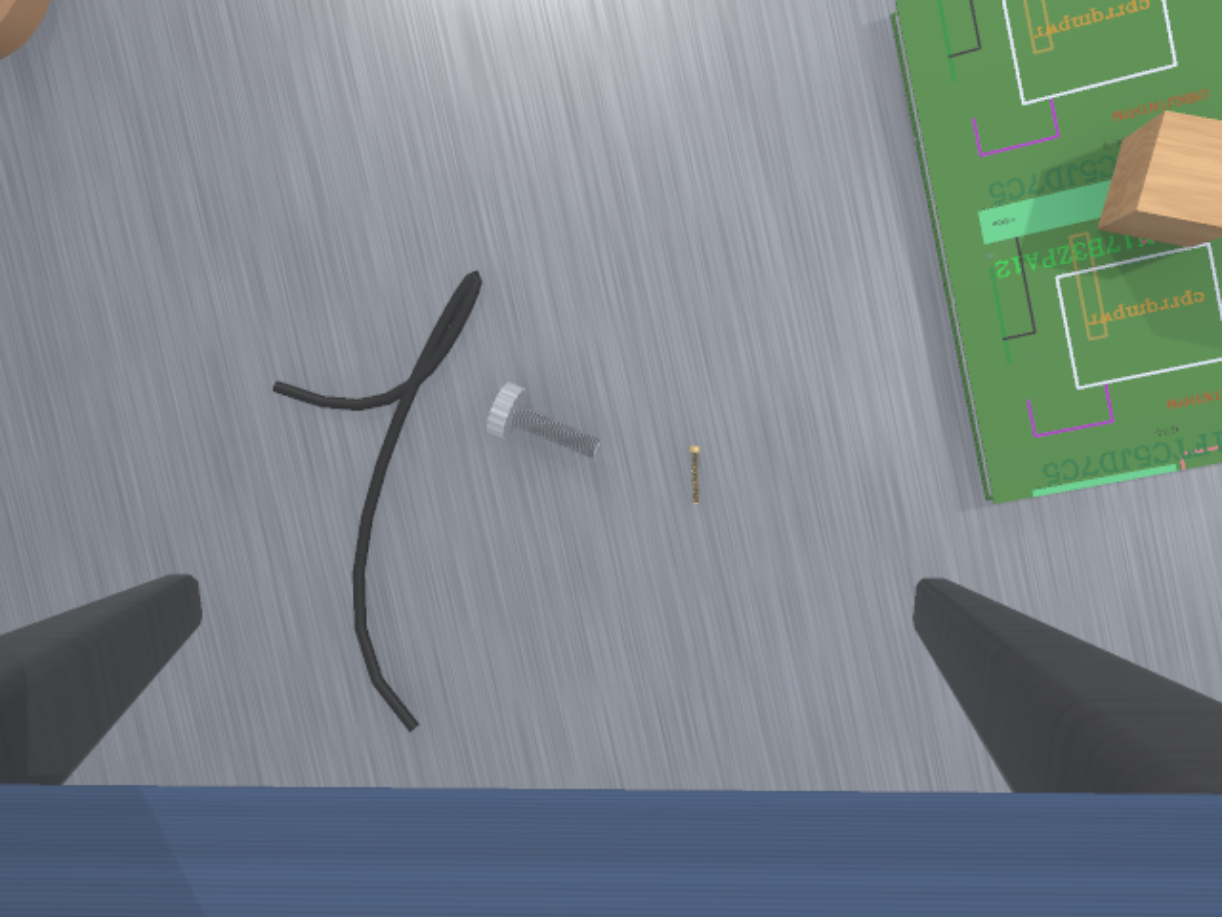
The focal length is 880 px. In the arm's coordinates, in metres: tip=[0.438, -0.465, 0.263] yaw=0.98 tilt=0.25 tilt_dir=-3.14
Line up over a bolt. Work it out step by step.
Bolt: at (695, 470)
Spot straight below the gripper: (680, 467)
Gap right in the picture ~ 0.007 m
Gap up in the picture ~ -0.001 m
Picture right, in the arm's axes = (cos(yaw), sin(yaw)) = (cos(0.98), sin(0.98)) = (0.557, 0.830)
Picture up, in the arm's axes = (-sin(yaw), cos(yaw)) = (-0.830, 0.557)
Move = gap right * picture right + gap up * picture up = 0.007 * (0.557, 0.830) + (-0.001) * (-0.830, 0.557) = (0.005, 0.005) m
New position = tip + move = (0.438, -0.465) + (0.005, 0.005) = (0.443, -0.460) m
Length of the move = sqrt(0.005**2 + 0.005**2) = 0.007 m
Lined up before the move (within 0.02 m)? 0.007 < 0.02, so yes
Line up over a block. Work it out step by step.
Block: at (1169, 182)
Spot straight below the gripper: (680, 467)
Gap right in the picture ~ 0.172 m
Gap up in the picture ~ 0.107 m
Picture right, in the arm's axes = (cos(yaw), sin(yaw)) = (cos(0.98), sin(0.98)) = (0.557, 0.830)
Picture up, in the arm's axes = (-sin(yaw), cos(yaw)) = (-0.830, 0.557)
Move = gap right * picture right + gap up * picture up = 0.172 * (0.557, 0.830) + 0.107 * (-0.830, 0.557) = (0.007, 0.202) m
New position = tip + move = (0.438, -0.465) + (0.007, 0.202) = (0.445, -0.263) m
Length of the move = sqrt(0.007**2 + 0.202**2) = 0.202 m
Lined up before the move (within 0.02 m)? 0.202 >= 0.02, so no
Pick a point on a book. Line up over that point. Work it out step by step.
Book: at (1030, 253)
Spot straight below the gripper: (680, 467)
Gap right in the picture ~ 0.138 m
Gap up in the picture ~ 0.089 m
Picture right, in the arm's axes = (cos(yaw), sin(yaw)) = (cos(0.98), sin(0.98)) = (0.557, 0.830)
Picture up, in the arm's axes = (-sin(yaw), cos(yaw)) = (-0.830, 0.557)
Move = gap right * picture right + gap up * picture up = 0.138 * (0.557, 0.830) + 0.089 * (-0.830, 0.557) = (0.003, 0.164) m
New position = tip + move = (0.438, -0.465) + (0.003, 0.164) = (0.441, -0.301) m
Length of the move = sqrt(0.003**2 + 0.164**2) = 0.164 m
Lined up before the move (within 0.02 m)? 0.164 >= 0.02, so no
